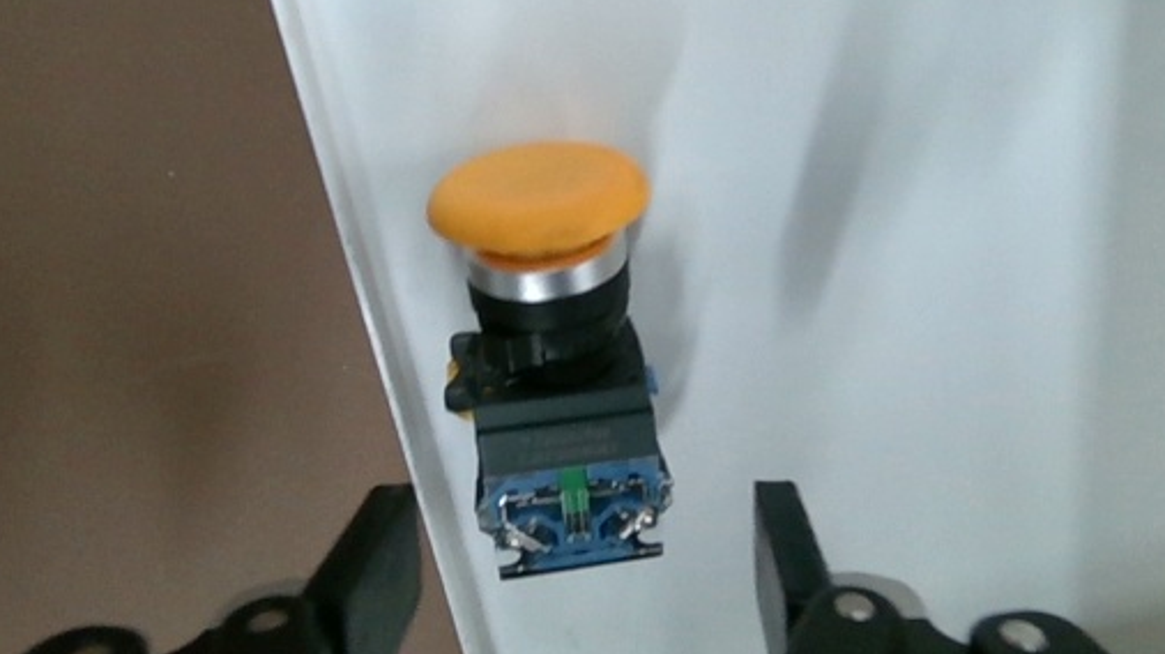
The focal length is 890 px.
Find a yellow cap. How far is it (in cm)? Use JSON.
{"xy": [537, 206], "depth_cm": 21.3}
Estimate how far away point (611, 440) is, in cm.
22.6
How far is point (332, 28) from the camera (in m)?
0.239
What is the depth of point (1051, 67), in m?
0.262
